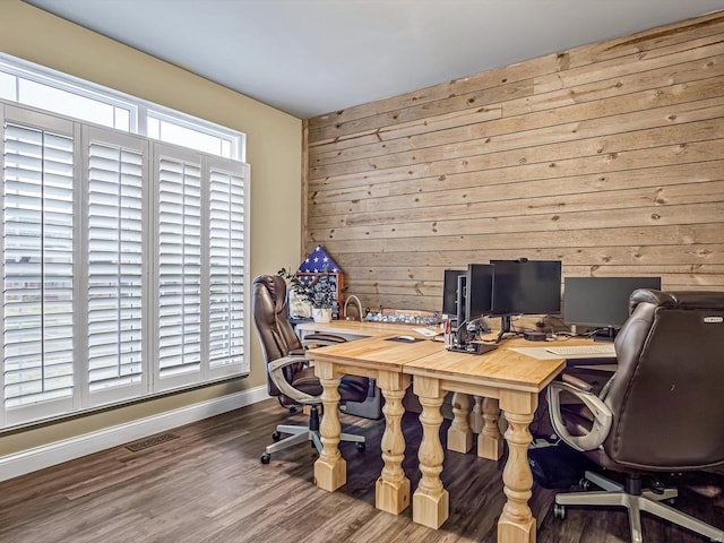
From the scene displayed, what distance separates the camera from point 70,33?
289 cm

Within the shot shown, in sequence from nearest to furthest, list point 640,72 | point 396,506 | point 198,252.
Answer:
point 396,506, point 640,72, point 198,252

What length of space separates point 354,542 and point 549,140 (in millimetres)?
2969

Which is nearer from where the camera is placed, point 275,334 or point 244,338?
point 275,334

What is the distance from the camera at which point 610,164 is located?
3.12 m

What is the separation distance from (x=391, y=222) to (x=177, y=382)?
2.29 m

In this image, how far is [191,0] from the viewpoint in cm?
262

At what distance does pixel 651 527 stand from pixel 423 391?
4.24 feet

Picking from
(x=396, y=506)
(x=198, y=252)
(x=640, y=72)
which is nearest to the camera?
(x=396, y=506)

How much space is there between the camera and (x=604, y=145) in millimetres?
3139

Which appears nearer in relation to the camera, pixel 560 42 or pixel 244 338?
pixel 560 42

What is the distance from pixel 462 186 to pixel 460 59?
0.97m

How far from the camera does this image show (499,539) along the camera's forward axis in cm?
201

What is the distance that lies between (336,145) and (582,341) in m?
2.92

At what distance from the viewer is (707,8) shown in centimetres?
273

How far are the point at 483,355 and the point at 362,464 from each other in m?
1.10

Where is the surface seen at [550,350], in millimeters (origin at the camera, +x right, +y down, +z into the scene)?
(1117, 466, 2625)

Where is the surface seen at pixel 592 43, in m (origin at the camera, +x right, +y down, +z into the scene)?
(1.64, -1.63, 3.16)

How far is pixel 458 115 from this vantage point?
12.4 ft

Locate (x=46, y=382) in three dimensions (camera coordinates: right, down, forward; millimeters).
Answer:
(-1923, 680, 2701)

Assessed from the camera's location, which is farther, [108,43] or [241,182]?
[241,182]

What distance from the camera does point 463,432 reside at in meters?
3.08

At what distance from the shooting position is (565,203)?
3285 millimetres
